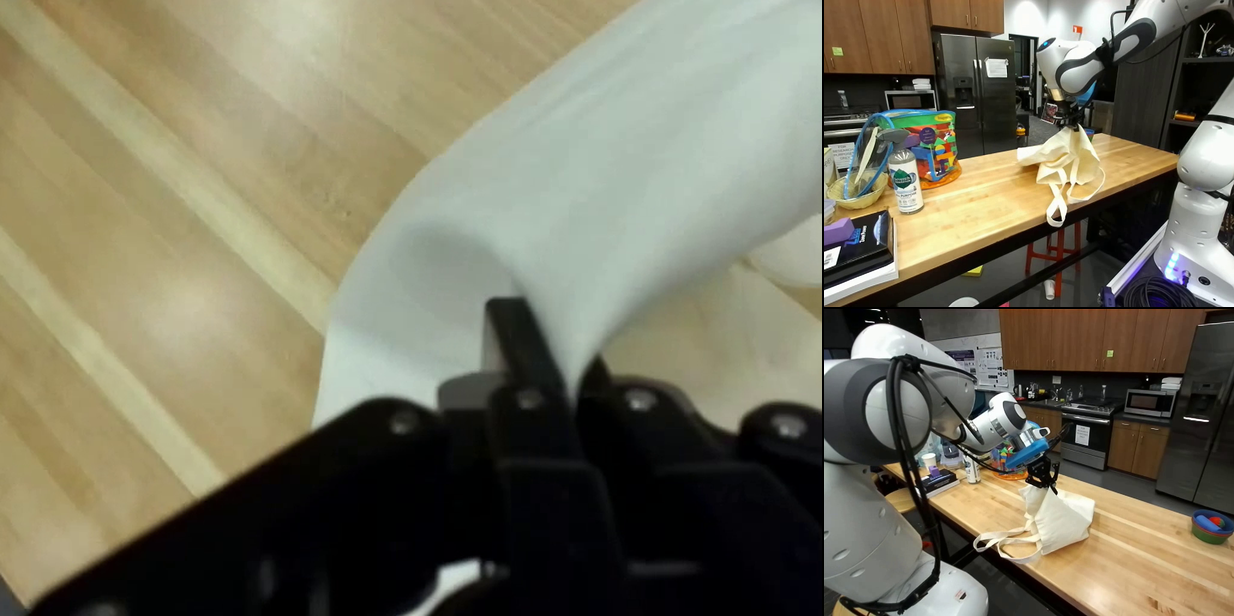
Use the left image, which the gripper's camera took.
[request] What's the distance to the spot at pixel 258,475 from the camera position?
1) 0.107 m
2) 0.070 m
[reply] 1)
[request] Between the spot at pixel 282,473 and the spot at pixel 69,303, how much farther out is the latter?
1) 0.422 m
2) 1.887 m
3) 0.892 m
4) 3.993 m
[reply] 1)
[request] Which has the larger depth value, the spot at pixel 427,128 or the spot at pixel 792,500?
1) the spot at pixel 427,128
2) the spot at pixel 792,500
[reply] 1)
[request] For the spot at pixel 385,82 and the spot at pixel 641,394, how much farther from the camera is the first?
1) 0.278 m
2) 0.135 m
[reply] 1)
